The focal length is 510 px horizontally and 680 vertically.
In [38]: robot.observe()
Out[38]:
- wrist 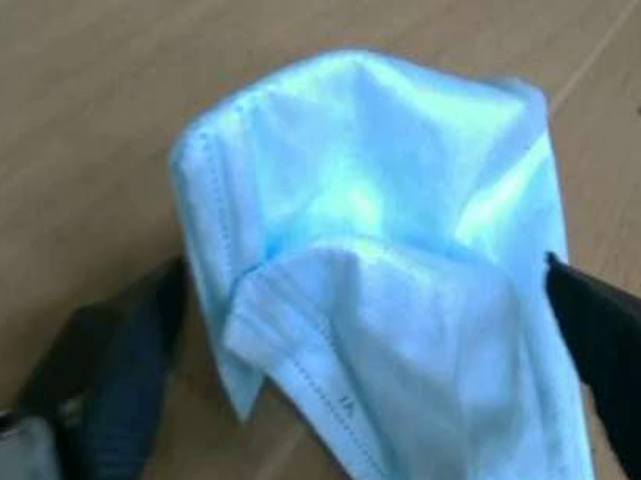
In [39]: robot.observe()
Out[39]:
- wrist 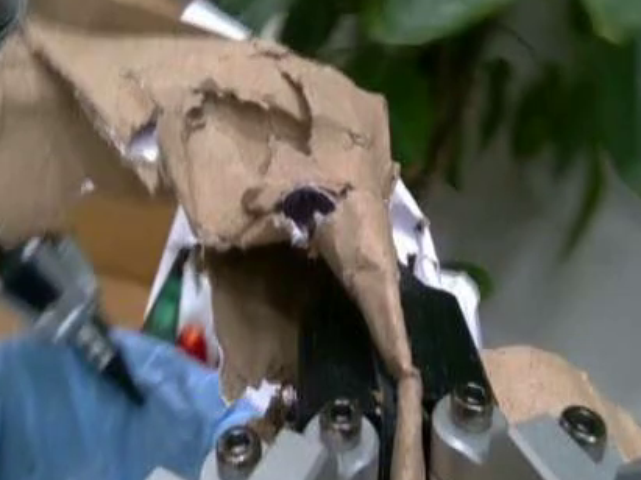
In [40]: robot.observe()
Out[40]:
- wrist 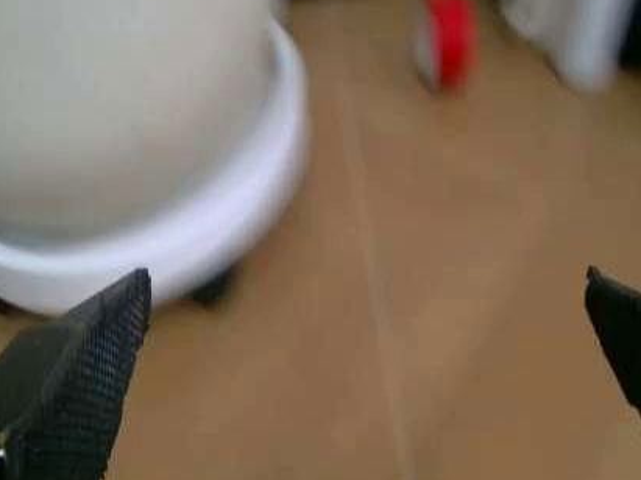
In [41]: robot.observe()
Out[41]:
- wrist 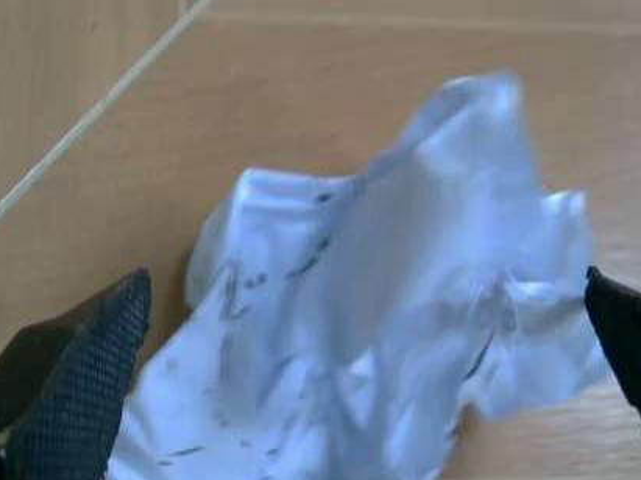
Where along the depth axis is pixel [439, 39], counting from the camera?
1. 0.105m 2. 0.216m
2

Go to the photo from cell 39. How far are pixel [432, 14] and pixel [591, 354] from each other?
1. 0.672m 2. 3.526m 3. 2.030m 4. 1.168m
1

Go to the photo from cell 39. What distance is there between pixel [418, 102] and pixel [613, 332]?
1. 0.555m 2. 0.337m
1

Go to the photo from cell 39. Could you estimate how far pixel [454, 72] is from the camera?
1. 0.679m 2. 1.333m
1

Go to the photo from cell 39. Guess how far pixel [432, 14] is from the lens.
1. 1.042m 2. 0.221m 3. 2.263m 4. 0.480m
4

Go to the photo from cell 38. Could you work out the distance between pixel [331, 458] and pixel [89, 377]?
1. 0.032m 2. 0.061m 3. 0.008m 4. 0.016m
2

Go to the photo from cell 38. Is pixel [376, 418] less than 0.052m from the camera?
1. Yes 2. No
2

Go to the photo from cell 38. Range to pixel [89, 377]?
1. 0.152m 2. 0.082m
2

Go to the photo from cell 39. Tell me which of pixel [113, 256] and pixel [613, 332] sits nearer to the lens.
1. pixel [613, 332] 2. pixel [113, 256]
1

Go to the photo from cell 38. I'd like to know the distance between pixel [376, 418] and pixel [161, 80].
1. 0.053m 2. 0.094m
2

